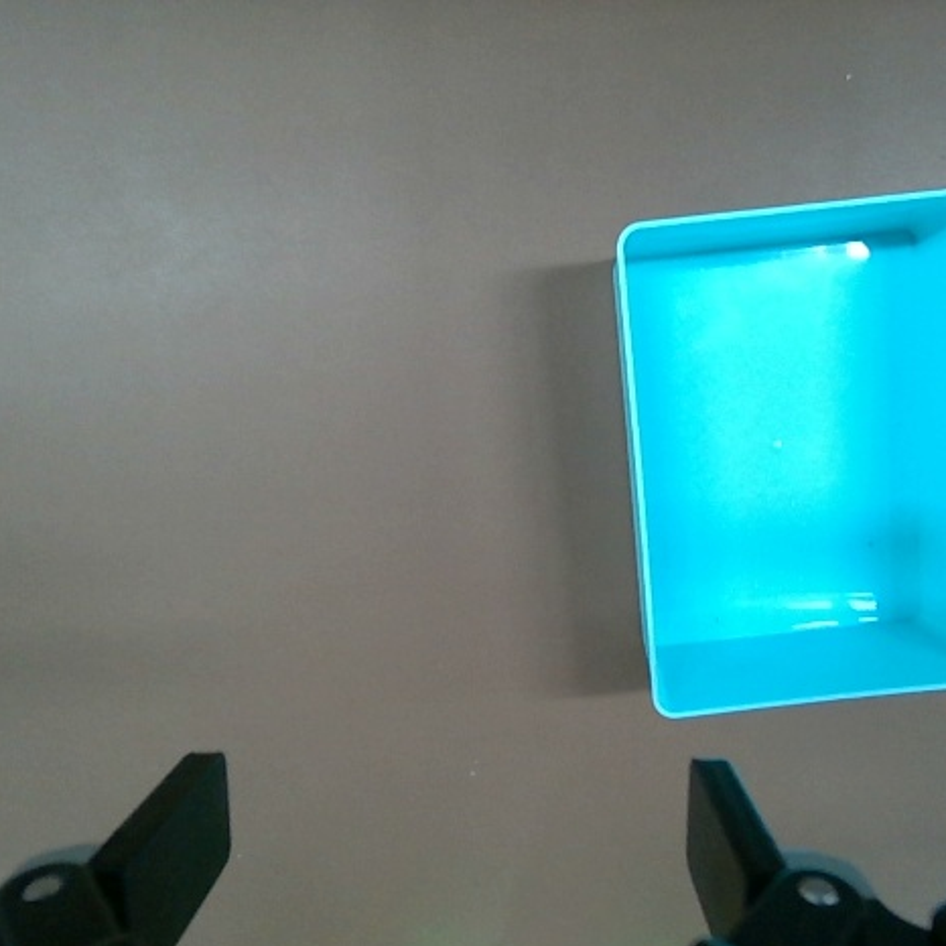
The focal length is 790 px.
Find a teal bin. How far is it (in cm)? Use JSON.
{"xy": [819, 350], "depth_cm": 58.8}
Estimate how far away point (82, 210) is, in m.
0.568
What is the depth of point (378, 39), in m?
0.549
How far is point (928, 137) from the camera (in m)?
0.562
